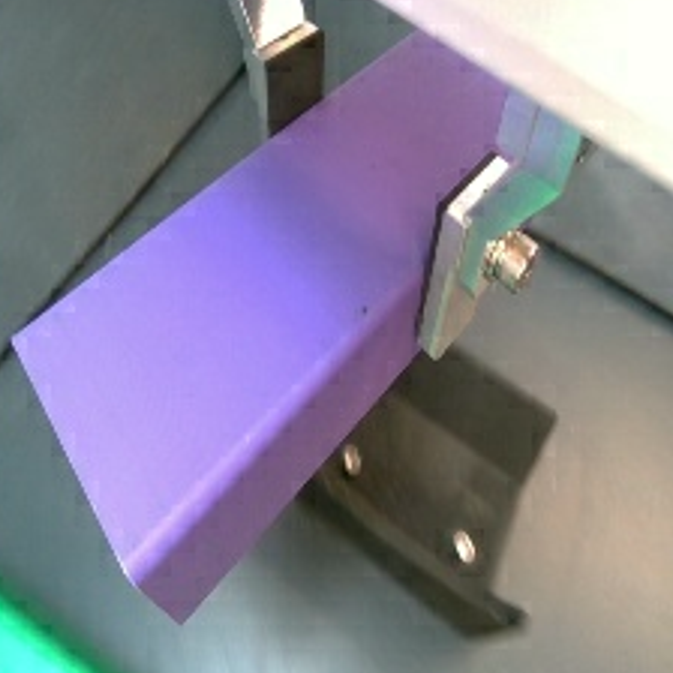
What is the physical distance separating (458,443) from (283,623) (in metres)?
0.133

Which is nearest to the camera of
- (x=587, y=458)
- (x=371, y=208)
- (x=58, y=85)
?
(x=371, y=208)

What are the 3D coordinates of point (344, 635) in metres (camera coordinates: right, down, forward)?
(0.004, 0.126, 0.262)

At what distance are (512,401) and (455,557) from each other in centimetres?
7.7

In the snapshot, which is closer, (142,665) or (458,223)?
(458,223)

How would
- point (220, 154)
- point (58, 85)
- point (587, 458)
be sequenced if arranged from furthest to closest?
point (220, 154), point (58, 85), point (587, 458)

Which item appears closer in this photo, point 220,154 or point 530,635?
point 530,635

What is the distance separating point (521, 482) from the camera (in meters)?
0.289

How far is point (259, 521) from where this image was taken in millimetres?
133

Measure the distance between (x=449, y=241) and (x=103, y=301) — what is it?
96mm

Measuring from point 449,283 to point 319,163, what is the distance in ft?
0.184

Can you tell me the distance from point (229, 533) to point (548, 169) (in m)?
0.102

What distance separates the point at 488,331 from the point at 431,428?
0.076 meters

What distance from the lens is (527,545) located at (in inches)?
11.16

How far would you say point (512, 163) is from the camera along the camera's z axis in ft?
0.377

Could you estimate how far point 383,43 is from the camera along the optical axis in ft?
1.253

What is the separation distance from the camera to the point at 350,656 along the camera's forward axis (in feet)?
0.845

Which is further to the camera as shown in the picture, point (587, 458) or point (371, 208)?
point (587, 458)

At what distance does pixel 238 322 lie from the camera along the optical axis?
12.9 centimetres

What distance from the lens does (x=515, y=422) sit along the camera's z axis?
0.284 m

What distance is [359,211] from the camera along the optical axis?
0.148 metres

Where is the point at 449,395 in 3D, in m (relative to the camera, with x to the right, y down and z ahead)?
(0.071, 0.028, 0.297)

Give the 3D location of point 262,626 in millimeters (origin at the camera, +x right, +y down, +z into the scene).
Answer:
(-41, 122, 262)
